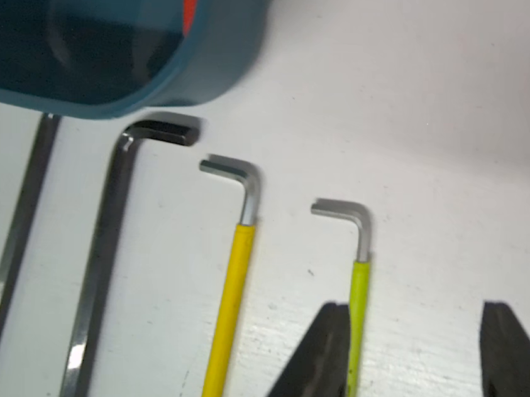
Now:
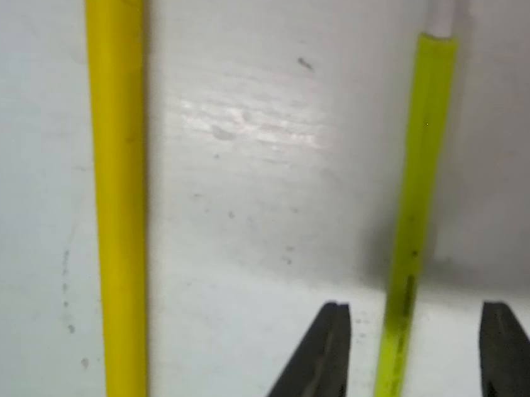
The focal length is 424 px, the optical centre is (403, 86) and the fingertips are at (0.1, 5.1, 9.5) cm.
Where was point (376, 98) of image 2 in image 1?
[338, 290]
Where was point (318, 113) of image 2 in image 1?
[313, 296]
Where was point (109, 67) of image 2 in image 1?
[234, 272]
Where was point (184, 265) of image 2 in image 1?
[242, 382]
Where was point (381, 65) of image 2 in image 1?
[340, 274]
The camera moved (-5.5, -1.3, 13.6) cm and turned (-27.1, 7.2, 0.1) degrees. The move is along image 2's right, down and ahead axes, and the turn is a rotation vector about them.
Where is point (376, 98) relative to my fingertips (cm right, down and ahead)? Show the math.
Same point in image 1: (338, 290)
Lens distortion: small
With the camera's turn undone = (338, 290) rotated by (27.1, -7.2, -0.1) degrees = (291, 78)
Disparity in x = 291 - 376 = -85 px
Pixels from centre = 291 - 403 = -112 px
Depth = (focal length * move right - pixels from centre * move ahead) / disparity = (424 * (-5.5) - (-112) * 13.6) / (-85) = (-2332 - (-1523.2)) / (-85) = -808.8 / (-85) = 9.5 cm
Right of the camera = (x - centre x) * depth / focal length = (376 - 403) * 9.5 / 424 = -0.6 cm
Down from the camera = (y - centre y) * depth / focal length = (98 - 86) * 9.5 / 424 = 0.3 cm
From the fingertips = (right, down, depth) - fingertips = (-0.6, 0.3, 9.5) - (0.1, 5.1, 9.5) = (-0.7, -4.8, 0.0) cm
Between the fingers? no
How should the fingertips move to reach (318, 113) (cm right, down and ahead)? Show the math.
Same point in image 1: (313, 296)
Lens distortion: small, but non-square pixels can throw off triangulation
Depth by eye ≈ 9.5 cm
Right of the camera = (x - centre x) * depth / focal length = (318 - 403) * 9.5 / 424 = -1.9 cm
Down from the camera = (y - centre y) * depth / focal length = (113 - 86) * 9.5 / 424 = 0.6 cm
From the fingertips = (right, down, depth) - fingertips = (-1.9, 0.6, 9.5) - (0.1, 5.1, 9.5) = (-2.0, -4.5, 0.0) cm
Between the fingers? no
